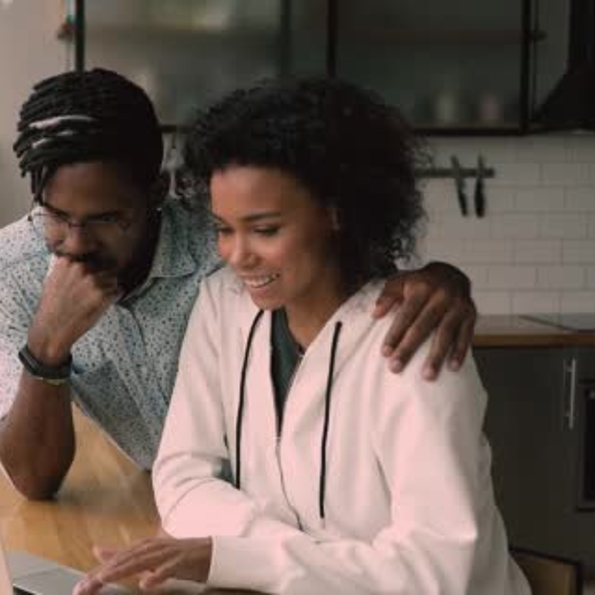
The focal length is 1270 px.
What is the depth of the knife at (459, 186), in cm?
453.9
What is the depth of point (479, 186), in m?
4.551
